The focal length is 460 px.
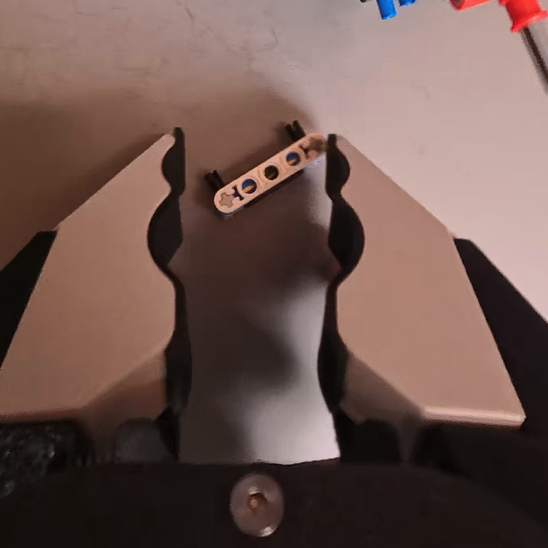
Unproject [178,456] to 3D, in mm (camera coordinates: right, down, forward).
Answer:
(-30, 54, 158)

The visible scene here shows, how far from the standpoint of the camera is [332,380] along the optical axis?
0.08 meters

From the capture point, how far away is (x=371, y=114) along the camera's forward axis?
0.16 metres

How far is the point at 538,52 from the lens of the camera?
15.2 cm

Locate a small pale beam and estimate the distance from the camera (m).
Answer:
(266, 174), 0.151 m

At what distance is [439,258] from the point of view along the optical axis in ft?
0.29

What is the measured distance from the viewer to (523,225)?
0.16 metres

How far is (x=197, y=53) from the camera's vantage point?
0.15 meters

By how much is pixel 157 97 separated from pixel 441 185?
105mm

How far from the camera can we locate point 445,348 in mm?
75

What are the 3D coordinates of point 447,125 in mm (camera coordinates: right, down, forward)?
(62, -54, 160)

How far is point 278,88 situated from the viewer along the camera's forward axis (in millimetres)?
156
